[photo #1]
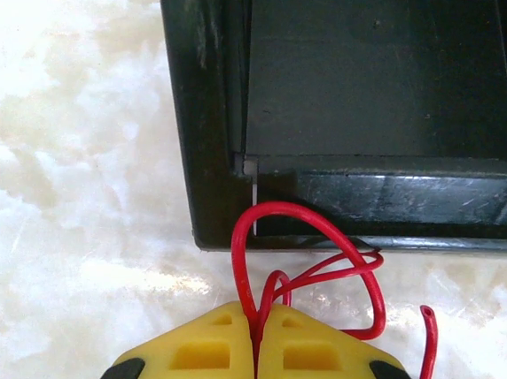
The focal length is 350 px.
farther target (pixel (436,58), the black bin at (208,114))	pixel (436,58)
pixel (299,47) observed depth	13.3 cm
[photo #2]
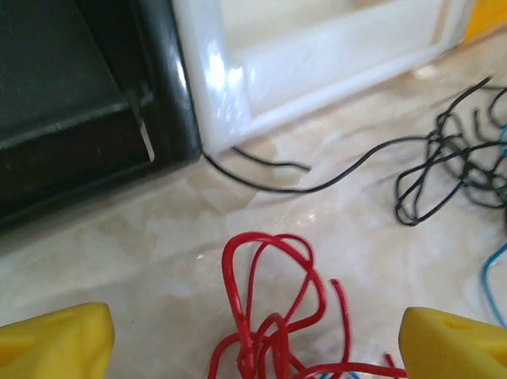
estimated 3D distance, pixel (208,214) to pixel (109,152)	5.0 cm
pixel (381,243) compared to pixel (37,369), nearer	pixel (37,369)
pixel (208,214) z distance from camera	13.5 cm
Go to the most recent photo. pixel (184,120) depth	9.7 cm
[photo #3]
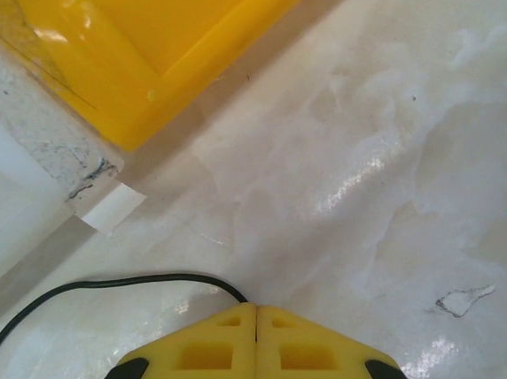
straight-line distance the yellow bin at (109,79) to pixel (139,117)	0.9 cm
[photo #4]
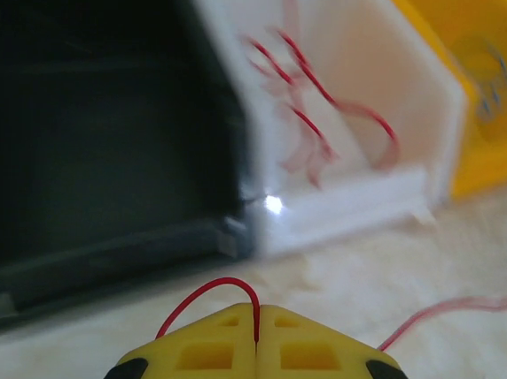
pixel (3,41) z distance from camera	20.4 cm
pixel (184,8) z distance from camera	16.7 cm
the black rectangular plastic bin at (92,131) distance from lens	20.9 cm
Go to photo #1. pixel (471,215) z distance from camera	8.4 cm
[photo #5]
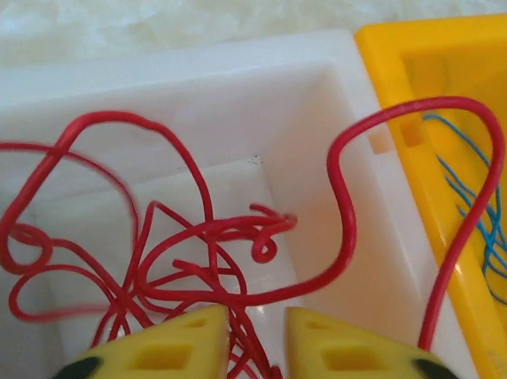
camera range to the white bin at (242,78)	9.0 cm
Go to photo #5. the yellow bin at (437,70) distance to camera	12.0 cm
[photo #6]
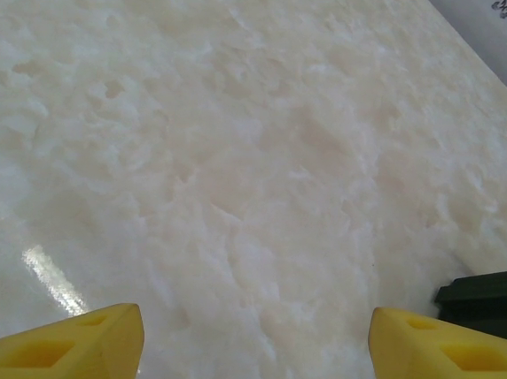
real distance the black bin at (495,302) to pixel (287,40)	24.4 cm
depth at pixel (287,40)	29.5 cm
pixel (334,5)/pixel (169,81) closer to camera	pixel (169,81)
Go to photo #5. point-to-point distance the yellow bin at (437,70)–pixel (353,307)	8.6 cm
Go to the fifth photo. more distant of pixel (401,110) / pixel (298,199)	pixel (298,199)
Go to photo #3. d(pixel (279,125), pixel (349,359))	6.4 cm
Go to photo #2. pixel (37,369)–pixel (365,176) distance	13.7 cm
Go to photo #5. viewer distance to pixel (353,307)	11.5 cm
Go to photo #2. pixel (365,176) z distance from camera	15.8 cm
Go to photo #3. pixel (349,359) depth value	6.4 cm
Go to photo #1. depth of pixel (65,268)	11.6 cm
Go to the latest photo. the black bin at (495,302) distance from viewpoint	20.9 cm
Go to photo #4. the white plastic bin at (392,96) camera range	21.4 cm
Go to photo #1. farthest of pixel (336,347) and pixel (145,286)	pixel (145,286)
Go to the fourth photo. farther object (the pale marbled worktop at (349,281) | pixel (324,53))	pixel (324,53)
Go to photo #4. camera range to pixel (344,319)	18.6 cm
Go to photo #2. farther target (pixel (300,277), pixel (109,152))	pixel (300,277)
